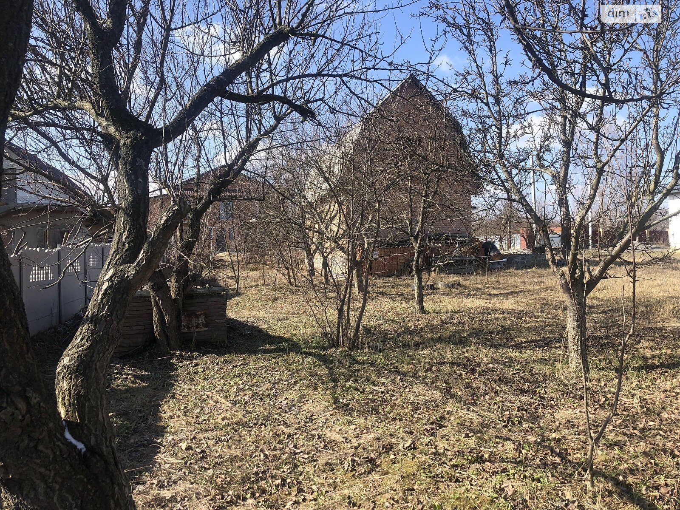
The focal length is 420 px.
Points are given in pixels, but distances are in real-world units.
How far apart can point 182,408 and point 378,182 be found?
516 cm

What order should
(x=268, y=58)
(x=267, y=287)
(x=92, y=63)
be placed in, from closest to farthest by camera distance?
(x=92, y=63) < (x=268, y=58) < (x=267, y=287)

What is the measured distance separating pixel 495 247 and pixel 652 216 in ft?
68.4

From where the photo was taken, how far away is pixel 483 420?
175 inches

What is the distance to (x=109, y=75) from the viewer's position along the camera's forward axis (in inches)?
132

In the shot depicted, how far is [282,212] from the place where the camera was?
22.9 feet

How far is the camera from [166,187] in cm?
342

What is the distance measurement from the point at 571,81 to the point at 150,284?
6.90m

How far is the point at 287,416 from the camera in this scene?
15.8 ft

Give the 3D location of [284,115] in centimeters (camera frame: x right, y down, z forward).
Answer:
(-84, -211, 640)

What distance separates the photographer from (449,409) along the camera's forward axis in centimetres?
476

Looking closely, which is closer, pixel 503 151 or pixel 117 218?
pixel 117 218

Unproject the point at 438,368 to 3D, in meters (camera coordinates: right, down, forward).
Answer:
(1.44, 1.66, 6.16)

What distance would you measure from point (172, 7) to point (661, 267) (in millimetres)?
23326

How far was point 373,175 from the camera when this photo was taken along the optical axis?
7.24m

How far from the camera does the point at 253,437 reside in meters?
4.33

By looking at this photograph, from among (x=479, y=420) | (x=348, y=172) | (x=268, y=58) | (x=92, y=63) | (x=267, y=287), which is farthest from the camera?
(x=267, y=287)

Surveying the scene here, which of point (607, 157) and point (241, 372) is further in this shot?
point (241, 372)

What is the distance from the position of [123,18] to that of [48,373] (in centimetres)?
525

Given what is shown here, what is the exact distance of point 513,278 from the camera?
18.0 m

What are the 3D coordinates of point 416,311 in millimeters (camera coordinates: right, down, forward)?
(1921, 1428, 10625)

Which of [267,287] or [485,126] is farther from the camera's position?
[267,287]

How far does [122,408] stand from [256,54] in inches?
174
